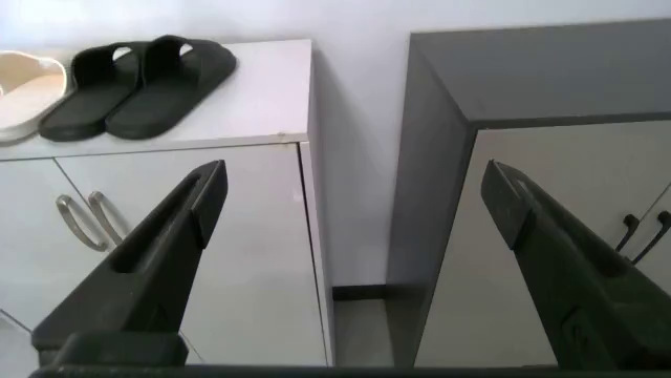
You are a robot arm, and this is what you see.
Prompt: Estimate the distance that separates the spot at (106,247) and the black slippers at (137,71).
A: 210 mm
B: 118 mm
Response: A: 210 mm

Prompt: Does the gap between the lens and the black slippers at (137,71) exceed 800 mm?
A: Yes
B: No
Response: B: No

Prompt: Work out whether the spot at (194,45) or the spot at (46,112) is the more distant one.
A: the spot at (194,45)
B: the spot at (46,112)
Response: A: the spot at (194,45)

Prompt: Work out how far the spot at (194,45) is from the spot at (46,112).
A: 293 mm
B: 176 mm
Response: B: 176 mm

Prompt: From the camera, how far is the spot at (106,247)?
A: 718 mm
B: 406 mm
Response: B: 406 mm

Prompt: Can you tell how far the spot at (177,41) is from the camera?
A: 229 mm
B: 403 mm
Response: B: 403 mm

